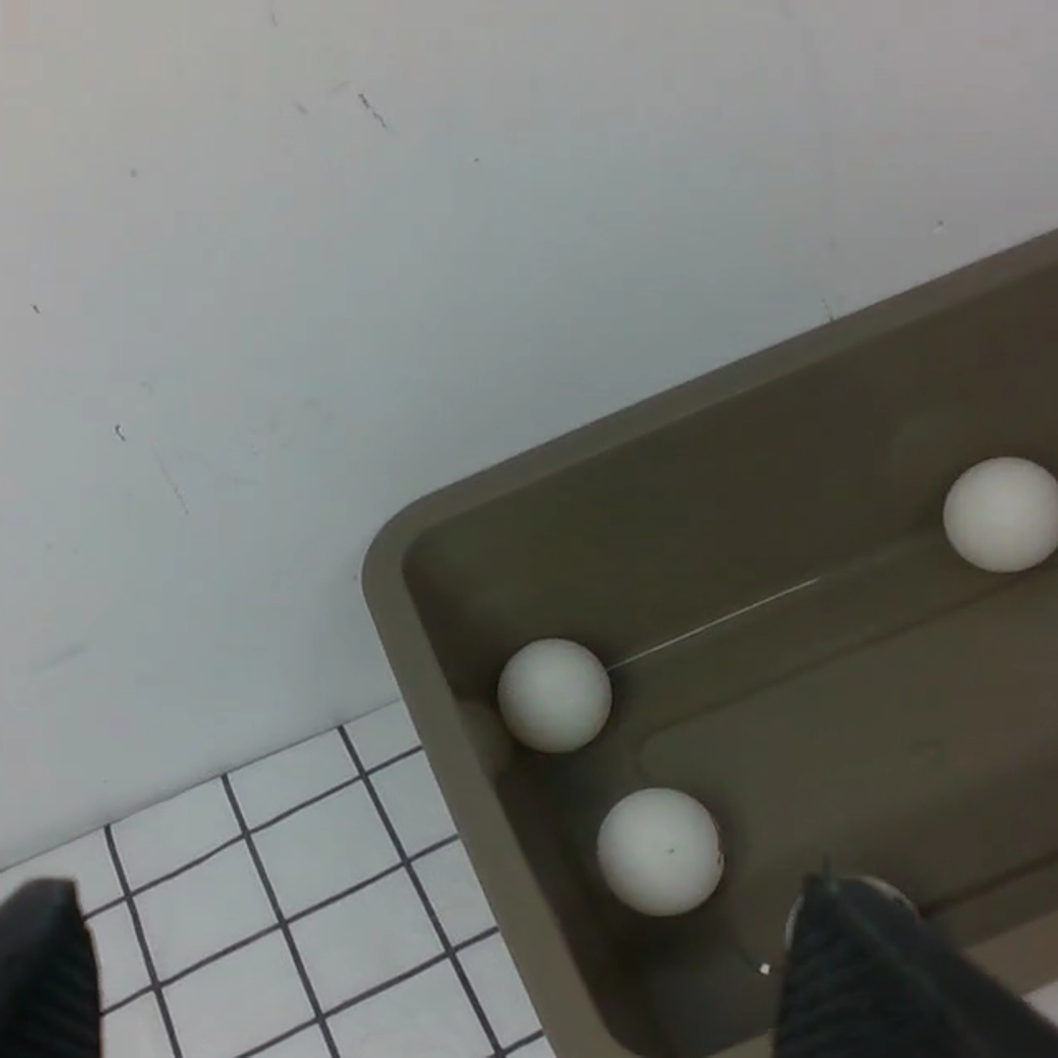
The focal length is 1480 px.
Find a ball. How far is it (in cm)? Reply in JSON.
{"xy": [1002, 513], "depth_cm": 50.9}
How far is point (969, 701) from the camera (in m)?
0.50
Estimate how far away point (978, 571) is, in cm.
53.2
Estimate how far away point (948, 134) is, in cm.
46.3
